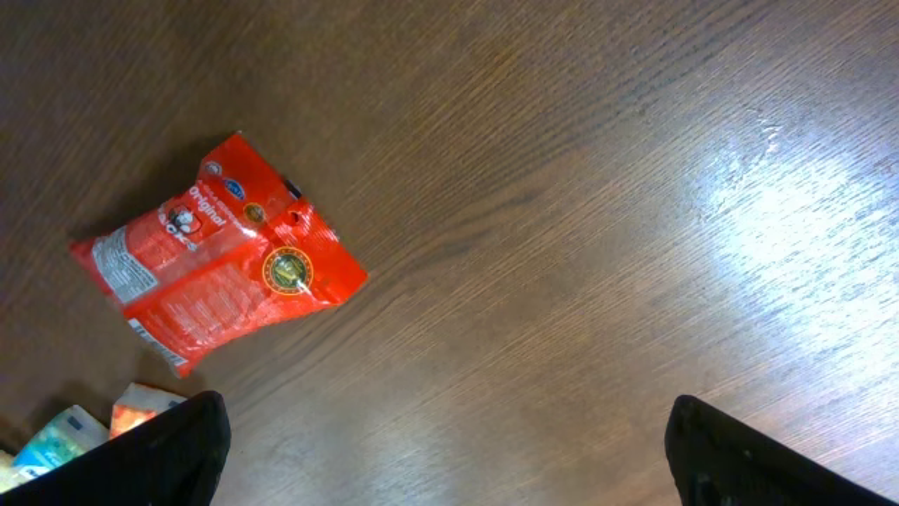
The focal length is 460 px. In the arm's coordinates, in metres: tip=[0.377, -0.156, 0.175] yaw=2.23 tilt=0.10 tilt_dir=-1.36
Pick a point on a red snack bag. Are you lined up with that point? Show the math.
Red snack bag: at (229, 262)
Spot straight below the gripper: (474, 193)
Error right in the picture: about -0.135 m
Error up in the picture: about -0.034 m
Picture right, in the arm's axes = (cos(yaw), sin(yaw)) = (cos(2.23), sin(2.23)) = (-0.612, 0.790)
Picture up, in the arm's axes = (-sin(yaw), cos(yaw)) = (-0.790, -0.612)
Move = error right * picture right + error up * picture up = -0.135 * (-0.612, 0.790) + (-0.034) * (-0.790, -0.612) = (0.109, -0.086) m
Target = tip + move = (0.377, -0.156) + (0.109, -0.086) = (0.486, -0.242) m
Distance to move = sqrt(0.109^2 + (-0.086)^2) = 0.139 m
Lined up (within 0.02 m)? 0.139 >= 0.02, so no
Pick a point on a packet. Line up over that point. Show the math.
Packet: at (145, 401)
Spot straight below the gripper: (474, 193)
Error right in the picture: about -0.239 m
Error up in the picture: about -0.161 m
Picture right, in the arm's axes = (cos(yaw), sin(yaw)) = (cos(2.23), sin(2.23)) = (-0.612, 0.790)
Picture up, in the arm's axes = (-sin(yaw), cos(yaw)) = (-0.790, -0.612)
Move = error right * picture right + error up * picture up = -0.239 * (-0.612, 0.790) + (-0.161) * (-0.790, -0.612) = (0.273, -0.090) m
Target = tip + move = (0.377, -0.156) + (0.273, -0.090) = (0.650, -0.246) m
Distance to move = sqrt(0.273^2 + (-0.090)^2) = 0.287 m
Already lined up (within 0.02 m)? 0.287 >= 0.02, so no
